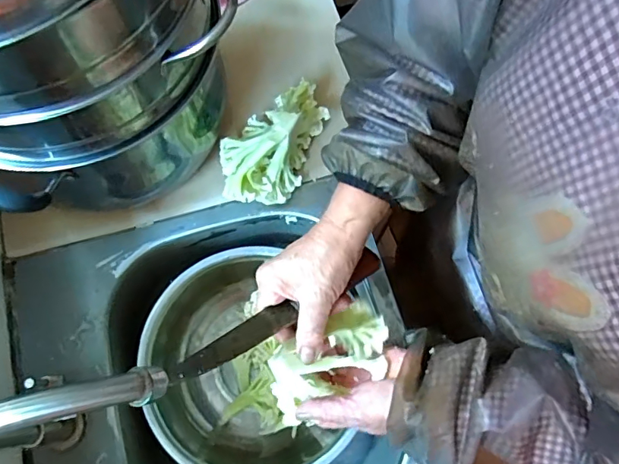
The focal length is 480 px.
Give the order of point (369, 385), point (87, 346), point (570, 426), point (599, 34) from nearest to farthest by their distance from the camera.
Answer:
point (599, 34)
point (570, 426)
point (369, 385)
point (87, 346)

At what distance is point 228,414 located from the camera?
1.913ft

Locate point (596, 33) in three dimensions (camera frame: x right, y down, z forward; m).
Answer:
(0.139, -0.096, 0.241)

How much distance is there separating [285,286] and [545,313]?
0.196 meters

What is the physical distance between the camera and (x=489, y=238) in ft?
1.165

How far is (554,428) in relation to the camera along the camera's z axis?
355 mm

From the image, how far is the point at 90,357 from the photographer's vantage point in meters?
0.491

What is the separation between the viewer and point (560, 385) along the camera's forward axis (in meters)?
0.366

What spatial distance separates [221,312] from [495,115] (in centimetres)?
42.4

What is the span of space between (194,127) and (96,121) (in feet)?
0.412

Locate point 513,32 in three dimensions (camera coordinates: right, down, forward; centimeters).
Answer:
(13.0, -12.7, 31.5)

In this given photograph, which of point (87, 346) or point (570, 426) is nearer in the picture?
point (570, 426)

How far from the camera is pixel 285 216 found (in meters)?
0.558

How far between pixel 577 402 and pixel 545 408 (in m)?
0.024

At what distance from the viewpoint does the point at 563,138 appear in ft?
0.895

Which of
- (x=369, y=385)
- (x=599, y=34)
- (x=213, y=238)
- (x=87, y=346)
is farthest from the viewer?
(x=213, y=238)

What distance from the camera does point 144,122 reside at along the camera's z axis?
404 mm

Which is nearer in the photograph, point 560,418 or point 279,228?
point 560,418

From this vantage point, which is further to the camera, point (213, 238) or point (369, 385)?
point (213, 238)

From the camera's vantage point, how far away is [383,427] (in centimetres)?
40.5

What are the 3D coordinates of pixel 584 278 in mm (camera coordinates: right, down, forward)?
(154, 27, 275)

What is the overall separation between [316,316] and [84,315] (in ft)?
0.901

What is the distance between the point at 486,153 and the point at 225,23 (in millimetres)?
212
